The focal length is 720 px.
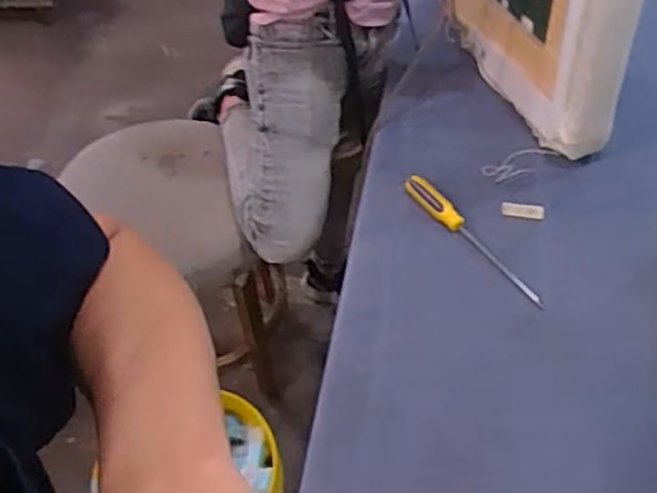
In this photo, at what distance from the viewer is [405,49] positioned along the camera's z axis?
1324 mm

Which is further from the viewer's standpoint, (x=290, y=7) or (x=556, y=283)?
(x=290, y=7)

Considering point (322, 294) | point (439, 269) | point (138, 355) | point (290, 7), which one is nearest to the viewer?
point (138, 355)

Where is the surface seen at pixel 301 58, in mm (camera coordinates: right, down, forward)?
(-46, -319, 1222)

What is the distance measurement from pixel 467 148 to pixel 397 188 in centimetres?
17.6

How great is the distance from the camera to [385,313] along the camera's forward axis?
3.266 feet

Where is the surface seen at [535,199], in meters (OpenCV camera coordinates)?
(0.321, -0.073, 1.110)

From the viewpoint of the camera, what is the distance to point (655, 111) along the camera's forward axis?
4.043 ft

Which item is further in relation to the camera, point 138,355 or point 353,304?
point 353,304

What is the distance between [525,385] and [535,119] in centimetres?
53.8

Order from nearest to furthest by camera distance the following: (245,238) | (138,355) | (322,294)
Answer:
(138,355), (245,238), (322,294)

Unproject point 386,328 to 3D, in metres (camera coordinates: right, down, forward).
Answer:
(0.079, 0.112, 0.980)

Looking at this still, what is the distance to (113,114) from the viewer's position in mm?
2716

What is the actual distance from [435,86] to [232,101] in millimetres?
423

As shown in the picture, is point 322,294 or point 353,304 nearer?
point 353,304

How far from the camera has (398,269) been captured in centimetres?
104.3

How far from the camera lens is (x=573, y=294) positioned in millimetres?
966

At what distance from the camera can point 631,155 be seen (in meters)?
1.146

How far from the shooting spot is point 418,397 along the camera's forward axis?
0.911 meters

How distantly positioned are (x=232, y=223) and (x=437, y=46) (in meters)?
0.510

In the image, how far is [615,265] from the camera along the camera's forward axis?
0.996 meters

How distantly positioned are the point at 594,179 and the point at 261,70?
57.8 centimetres

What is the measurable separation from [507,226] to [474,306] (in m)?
0.167
